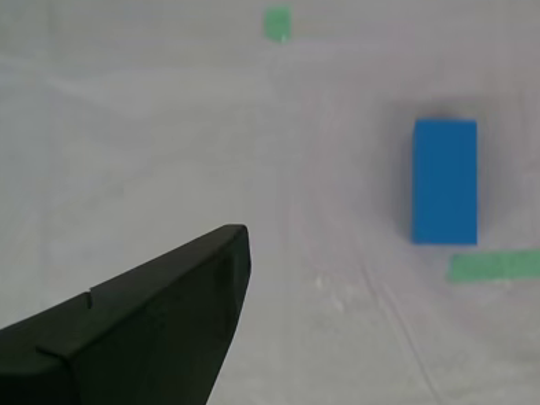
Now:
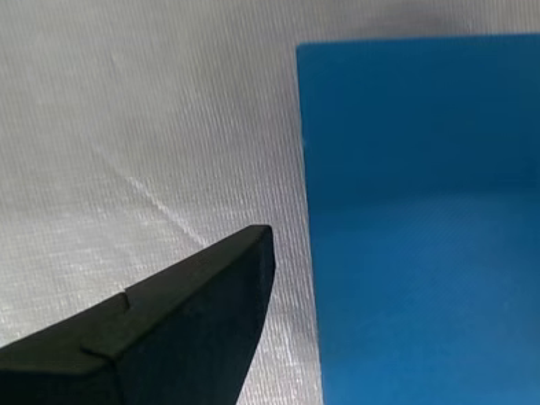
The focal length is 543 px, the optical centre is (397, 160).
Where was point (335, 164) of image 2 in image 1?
[423, 150]
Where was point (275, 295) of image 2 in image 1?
[392, 208]
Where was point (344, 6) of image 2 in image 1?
[422, 119]
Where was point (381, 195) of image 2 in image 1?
[434, 159]
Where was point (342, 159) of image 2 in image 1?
[425, 149]
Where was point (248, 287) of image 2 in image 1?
on the gripper
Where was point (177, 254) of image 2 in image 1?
[361, 192]
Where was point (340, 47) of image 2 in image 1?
[426, 123]
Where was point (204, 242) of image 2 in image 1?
[371, 189]
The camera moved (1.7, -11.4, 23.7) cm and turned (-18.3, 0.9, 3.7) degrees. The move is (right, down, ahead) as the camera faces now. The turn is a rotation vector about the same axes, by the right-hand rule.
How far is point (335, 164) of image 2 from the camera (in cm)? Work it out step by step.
Same point in image 1: (423, 150)
Lens distortion: small
With the camera's turn undone = (423, 150) rotated by (18.3, -0.9, -3.7) degrees = (409, -32)
Shift in y = -32 - 164 = -196 px
Pixels from centre = -32 - 160 = -192 px
Depth = (focal length * move down - pixels from centre * move ahead) / shift = (543 * (-11.4) - (-192) * 23.7) / (-196) = (-6190.2 - (-4550.4)) / (-196) = -1639.8 / (-196) = 8.4 cm
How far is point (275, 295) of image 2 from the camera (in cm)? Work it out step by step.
Same point in image 1: (392, 208)
Lens distortion: small
With the camera's turn undone = (392, 208) rotated by (18.3, -0.9, -3.7) degrees = (381, 33)
Shift in y = 33 - 295 = -262 px
Pixels from centre = 33 - 160 = -127 px
Depth = (focal length * move down - pixels from centre * move ahead) / shift = (543 * (-11.4) - (-127) * 23.7) / (-262) = (-6190.2 - (-3009.9)) / (-262) = -3180.3 / (-262) = 12.1 cm
